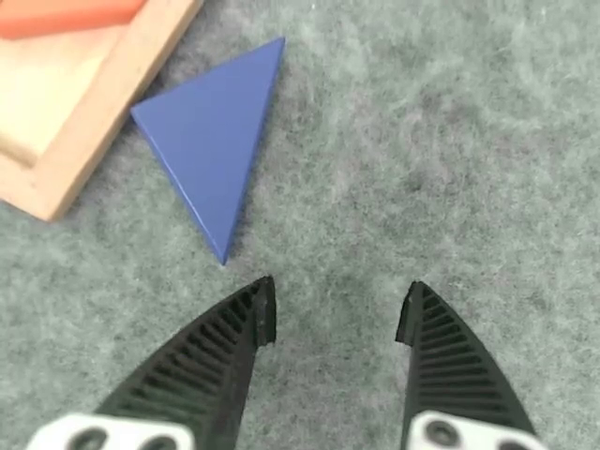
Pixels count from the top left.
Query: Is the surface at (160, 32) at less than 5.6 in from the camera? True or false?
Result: True
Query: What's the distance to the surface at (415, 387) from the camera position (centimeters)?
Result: 9.0 cm
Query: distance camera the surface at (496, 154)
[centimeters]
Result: 14.4 cm
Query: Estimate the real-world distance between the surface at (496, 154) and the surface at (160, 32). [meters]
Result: 0.111 m
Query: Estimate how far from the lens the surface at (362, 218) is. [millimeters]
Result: 135 mm
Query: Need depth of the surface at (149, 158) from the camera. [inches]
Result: 4.8 in
